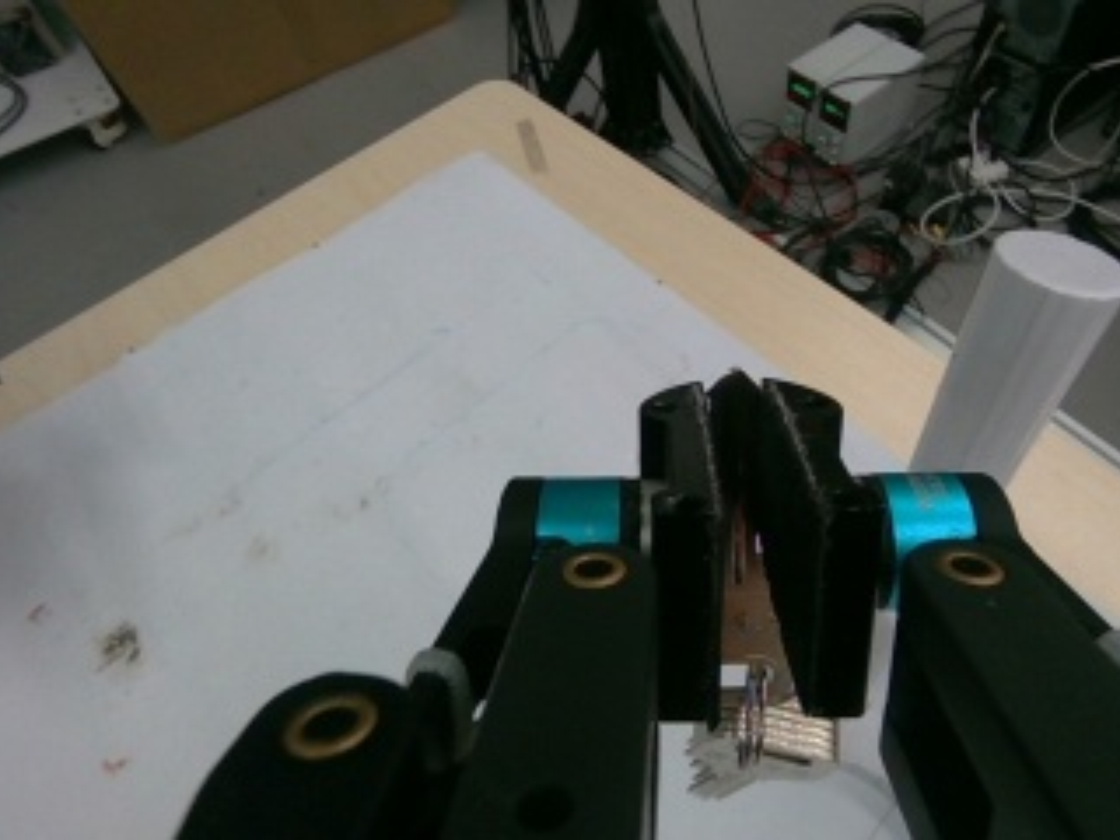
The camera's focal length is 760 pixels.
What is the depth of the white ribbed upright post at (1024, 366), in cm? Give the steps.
True span ≈ 1.8 cm
Opposite edges: (958, 339), (1068, 384)
Apparent span = √((1068 - 958)² + (384 - 339)²) = 119 px
Depth = focal length · true span / apparent span = 760 · 1.8 / 119 = 11.5 cm
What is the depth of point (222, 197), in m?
1.64
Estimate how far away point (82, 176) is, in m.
1.71
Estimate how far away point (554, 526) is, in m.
0.08
